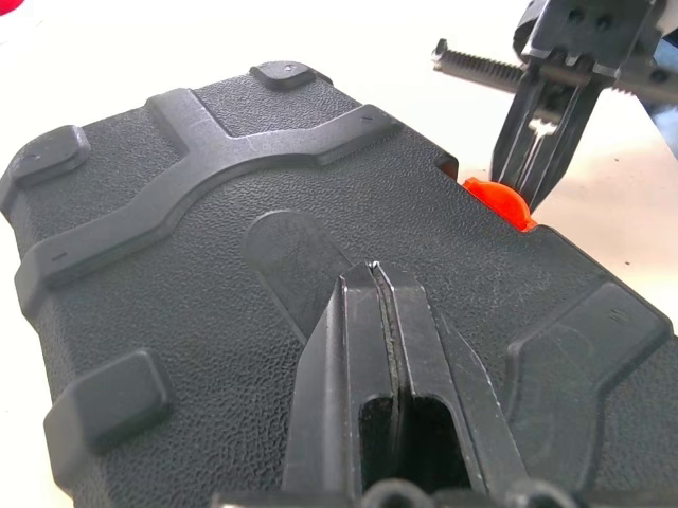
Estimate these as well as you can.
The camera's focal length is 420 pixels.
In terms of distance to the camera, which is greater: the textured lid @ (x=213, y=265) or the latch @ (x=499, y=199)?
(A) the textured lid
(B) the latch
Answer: (B) the latch
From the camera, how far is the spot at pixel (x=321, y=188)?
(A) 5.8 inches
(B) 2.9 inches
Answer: (A) 5.8 inches
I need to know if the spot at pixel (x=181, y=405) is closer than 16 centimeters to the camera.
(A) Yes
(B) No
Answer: (A) Yes
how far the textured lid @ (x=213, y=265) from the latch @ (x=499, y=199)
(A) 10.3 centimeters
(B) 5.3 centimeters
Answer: (A) 10.3 centimeters
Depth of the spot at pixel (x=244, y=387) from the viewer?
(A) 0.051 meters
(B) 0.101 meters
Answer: (B) 0.101 meters
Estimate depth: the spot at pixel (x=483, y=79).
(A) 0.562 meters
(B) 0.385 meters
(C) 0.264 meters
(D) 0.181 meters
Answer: (D) 0.181 meters
